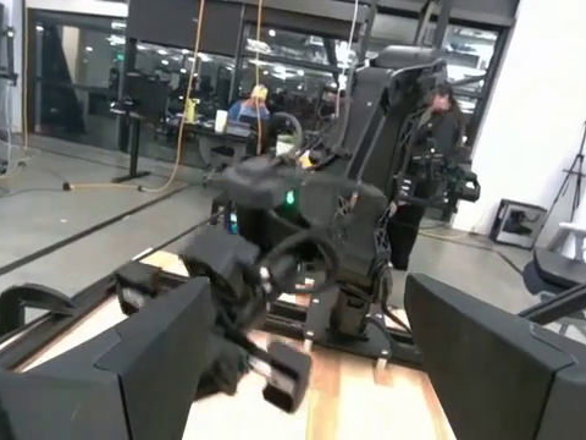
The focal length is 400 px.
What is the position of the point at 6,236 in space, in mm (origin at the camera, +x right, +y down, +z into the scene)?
(-2024, 116, 2654)

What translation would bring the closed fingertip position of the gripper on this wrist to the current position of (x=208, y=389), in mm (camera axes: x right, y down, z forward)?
(-67, 106, 180)

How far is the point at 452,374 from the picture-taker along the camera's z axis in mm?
84

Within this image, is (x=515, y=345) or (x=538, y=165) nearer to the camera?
(x=515, y=345)

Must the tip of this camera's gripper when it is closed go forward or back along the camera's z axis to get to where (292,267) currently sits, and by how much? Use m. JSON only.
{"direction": "forward", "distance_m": 0.245}

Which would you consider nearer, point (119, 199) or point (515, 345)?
point (515, 345)

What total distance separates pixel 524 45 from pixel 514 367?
18.737 ft

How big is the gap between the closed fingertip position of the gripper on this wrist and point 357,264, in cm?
43.1

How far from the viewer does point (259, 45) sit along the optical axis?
4.429 metres

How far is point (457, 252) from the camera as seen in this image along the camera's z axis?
4.454 m

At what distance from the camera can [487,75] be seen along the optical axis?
4889 millimetres

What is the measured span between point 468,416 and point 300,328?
1.765 feet

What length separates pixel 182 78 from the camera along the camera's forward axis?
15.006 ft

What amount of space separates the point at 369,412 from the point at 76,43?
5618 mm

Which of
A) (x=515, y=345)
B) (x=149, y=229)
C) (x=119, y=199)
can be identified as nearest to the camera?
(x=515, y=345)

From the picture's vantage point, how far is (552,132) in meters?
4.841

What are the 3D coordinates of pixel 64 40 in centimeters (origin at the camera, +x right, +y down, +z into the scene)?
(-285.0, -222.6, 473.5)

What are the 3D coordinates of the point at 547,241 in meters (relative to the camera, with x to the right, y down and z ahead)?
(3.135, 0.265, 5.039)

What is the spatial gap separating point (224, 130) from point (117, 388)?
4568 millimetres

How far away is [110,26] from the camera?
4.630 m

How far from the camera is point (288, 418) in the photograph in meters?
0.441

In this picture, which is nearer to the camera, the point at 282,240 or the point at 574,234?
the point at 282,240

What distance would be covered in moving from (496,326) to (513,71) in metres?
5.645

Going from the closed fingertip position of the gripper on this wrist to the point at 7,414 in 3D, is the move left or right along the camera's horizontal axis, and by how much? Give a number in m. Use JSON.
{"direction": "left", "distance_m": 0.031}

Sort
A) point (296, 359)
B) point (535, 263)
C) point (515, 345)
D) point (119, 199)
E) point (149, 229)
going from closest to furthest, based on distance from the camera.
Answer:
point (515, 345) < point (296, 359) < point (535, 263) < point (149, 229) < point (119, 199)

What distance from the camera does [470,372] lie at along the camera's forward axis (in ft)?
0.255

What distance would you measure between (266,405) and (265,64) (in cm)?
448.0
